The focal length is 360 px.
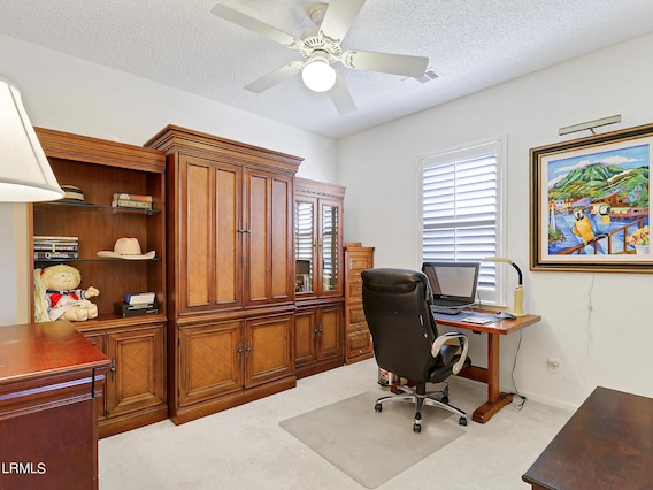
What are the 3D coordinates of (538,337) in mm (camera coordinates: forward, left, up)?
(3076, -1818, -794)

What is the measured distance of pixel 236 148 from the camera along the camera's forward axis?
2.99 m

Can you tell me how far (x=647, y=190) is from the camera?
8.34ft

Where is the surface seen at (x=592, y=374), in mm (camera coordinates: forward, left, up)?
(2793, -2068, -1006)

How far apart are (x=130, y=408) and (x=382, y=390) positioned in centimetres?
206

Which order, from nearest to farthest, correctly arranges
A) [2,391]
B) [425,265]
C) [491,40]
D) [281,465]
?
1. [2,391]
2. [281,465]
3. [491,40]
4. [425,265]

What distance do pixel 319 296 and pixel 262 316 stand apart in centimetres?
91

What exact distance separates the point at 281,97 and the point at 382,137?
1401 millimetres

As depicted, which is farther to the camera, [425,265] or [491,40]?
[425,265]

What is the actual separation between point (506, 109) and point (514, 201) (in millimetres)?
849

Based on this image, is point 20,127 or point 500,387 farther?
point 500,387

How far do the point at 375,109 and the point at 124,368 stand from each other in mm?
3333

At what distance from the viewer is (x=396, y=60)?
215 cm

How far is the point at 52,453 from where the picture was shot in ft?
3.25

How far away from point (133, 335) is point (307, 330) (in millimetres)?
1707

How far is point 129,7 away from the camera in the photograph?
2224 millimetres

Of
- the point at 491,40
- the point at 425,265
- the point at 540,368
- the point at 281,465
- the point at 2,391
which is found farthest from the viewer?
the point at 425,265

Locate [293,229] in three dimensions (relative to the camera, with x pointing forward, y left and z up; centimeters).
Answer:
(348, 32, 15)

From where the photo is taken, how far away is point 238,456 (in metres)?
2.23

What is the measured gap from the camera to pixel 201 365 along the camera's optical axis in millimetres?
2792

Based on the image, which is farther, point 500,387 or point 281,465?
point 500,387

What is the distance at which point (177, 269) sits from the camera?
8.84ft

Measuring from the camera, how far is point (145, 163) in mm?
2722
